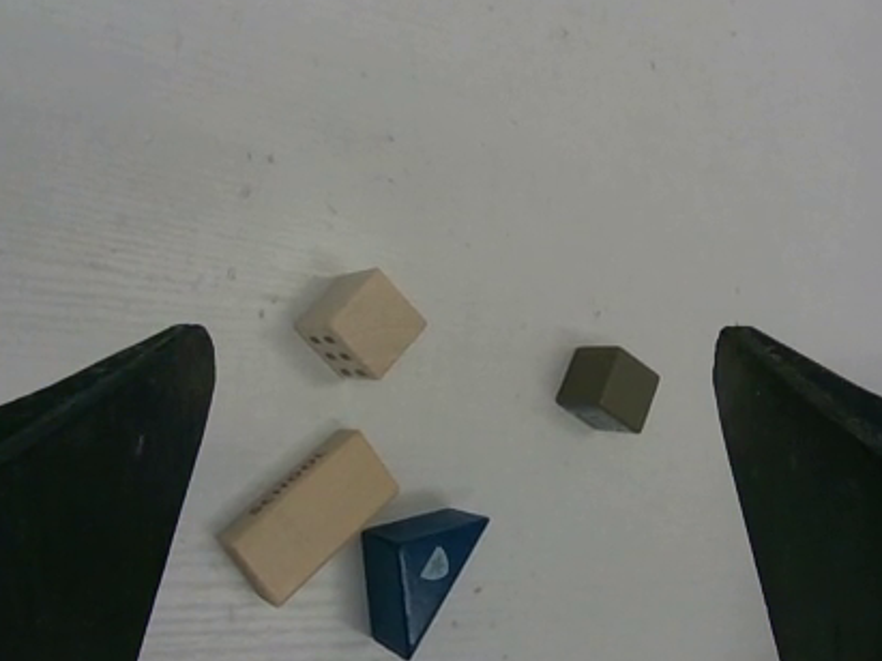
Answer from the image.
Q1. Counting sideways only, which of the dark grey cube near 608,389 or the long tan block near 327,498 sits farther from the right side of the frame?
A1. The long tan block.

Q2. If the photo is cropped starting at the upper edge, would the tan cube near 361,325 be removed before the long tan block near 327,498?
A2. Yes.

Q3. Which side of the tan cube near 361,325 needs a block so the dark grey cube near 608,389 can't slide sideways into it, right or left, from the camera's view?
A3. Right.

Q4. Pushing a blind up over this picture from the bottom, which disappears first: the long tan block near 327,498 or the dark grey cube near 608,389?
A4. The long tan block.

